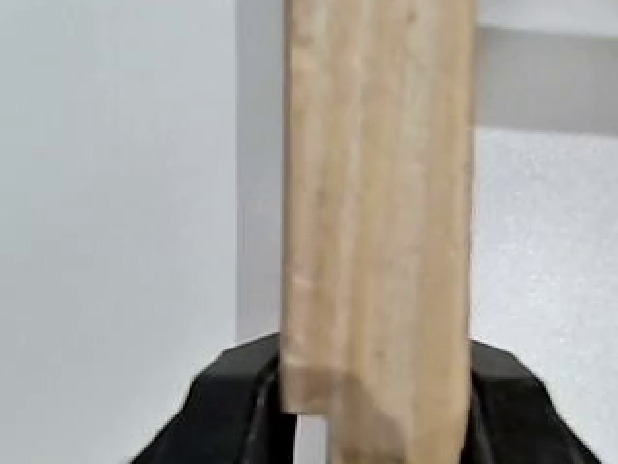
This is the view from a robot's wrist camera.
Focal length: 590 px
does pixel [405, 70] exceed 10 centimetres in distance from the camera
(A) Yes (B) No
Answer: (B)
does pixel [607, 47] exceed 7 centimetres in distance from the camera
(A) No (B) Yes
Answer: (B)
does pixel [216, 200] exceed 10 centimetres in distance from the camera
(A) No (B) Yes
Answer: (B)
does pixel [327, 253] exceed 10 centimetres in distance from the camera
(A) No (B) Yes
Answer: (A)
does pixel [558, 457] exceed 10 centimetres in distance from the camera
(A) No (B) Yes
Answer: (A)
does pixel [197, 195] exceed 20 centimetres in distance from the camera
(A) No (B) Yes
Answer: (A)
